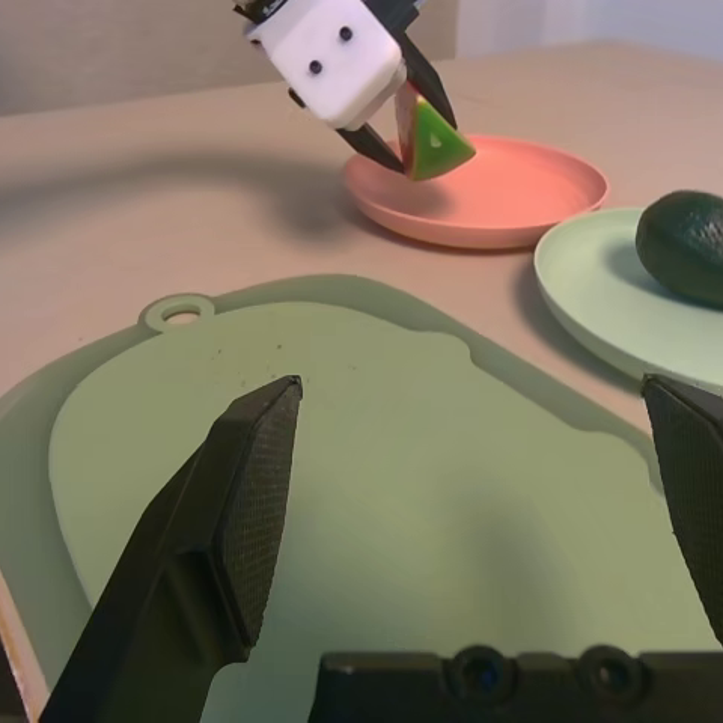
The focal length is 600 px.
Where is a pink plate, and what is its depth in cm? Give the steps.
Pixel: (508, 195)
Edges: (351, 192), (606, 192)
Span in pixels = 606 - 351 = 255 px
Actual span: about 18.4 cm
Depth = focal length * actual span / span in pixels = 600 * 18.4 / 255 = 43.3 cm
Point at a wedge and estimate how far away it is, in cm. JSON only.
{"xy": [440, 142], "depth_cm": 35.2}
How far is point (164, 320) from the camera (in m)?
0.32
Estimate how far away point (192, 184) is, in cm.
47.2
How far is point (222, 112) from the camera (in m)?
0.63
